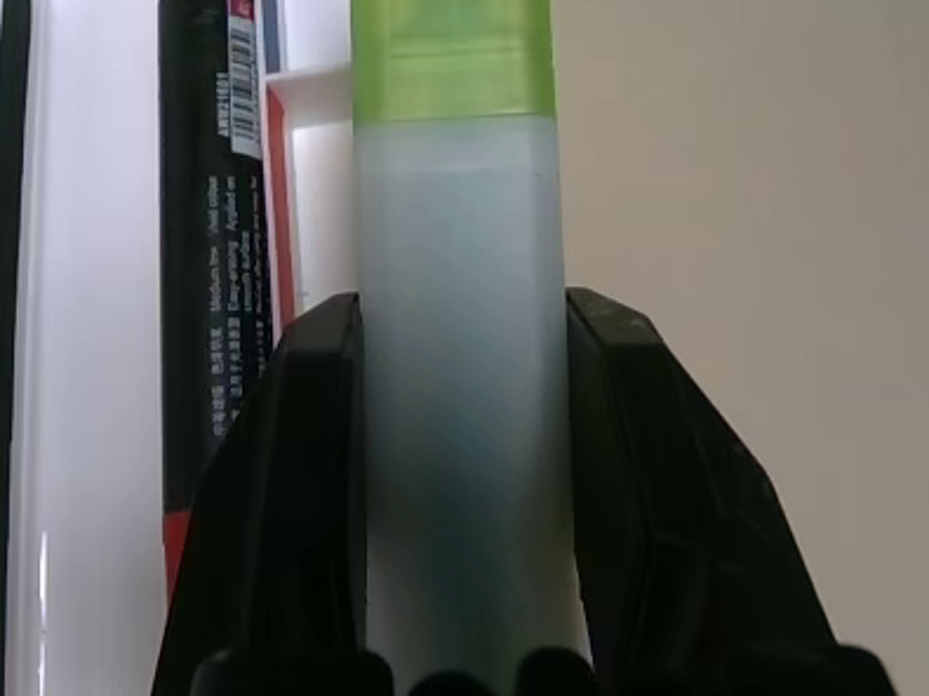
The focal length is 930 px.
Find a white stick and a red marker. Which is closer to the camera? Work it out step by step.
White stick: at (462, 360), depth ≈ 10.6 cm
Red marker: at (215, 252), depth ≈ 14.0 cm
Comparison: 10.6 < 14.0
Closer to the camera: white stick
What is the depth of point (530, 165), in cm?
10.7
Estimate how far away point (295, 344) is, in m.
0.10
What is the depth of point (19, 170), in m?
0.16
